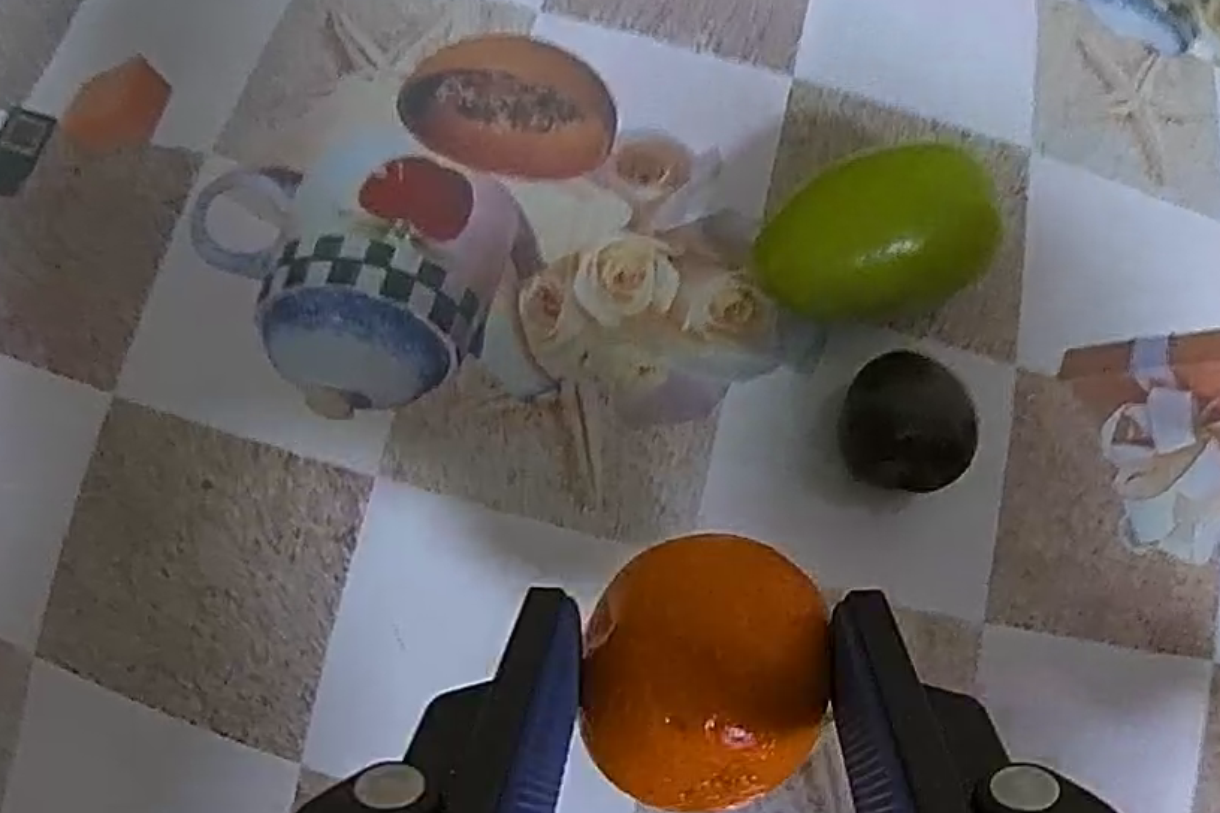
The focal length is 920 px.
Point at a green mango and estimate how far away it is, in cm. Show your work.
Location: (876, 233)
Opposite edges: (844, 159), (911, 317)
Apparent span = √((911 − 844)² + (317 − 159)²) = 172 px
Actual span ≈ 3.5 cm
Distance from the camera = focal length × actual span / apparent span = 920 × 3.5 / 172 = 18.7 cm
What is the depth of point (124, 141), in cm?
19.1
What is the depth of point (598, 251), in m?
0.201
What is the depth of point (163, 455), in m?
0.172
